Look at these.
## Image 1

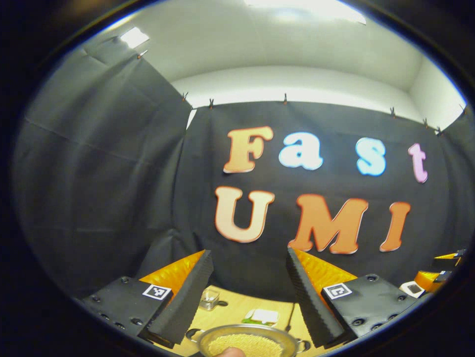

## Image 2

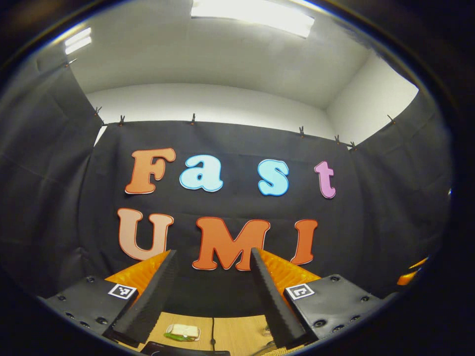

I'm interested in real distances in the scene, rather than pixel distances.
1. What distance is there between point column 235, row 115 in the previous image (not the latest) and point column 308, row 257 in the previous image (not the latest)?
98.5 centimetres.
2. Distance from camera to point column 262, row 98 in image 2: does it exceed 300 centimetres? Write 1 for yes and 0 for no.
0
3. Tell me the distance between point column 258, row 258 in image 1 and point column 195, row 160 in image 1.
72.0 centimetres.
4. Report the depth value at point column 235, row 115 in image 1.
93.4 centimetres.
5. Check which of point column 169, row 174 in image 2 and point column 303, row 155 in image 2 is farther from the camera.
Point column 303, row 155 in image 2.
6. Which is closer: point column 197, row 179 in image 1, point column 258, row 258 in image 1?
Point column 258, row 258 in image 1.
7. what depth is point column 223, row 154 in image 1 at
88.6 centimetres.
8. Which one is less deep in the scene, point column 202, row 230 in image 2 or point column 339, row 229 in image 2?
Point column 202, row 230 in image 2.
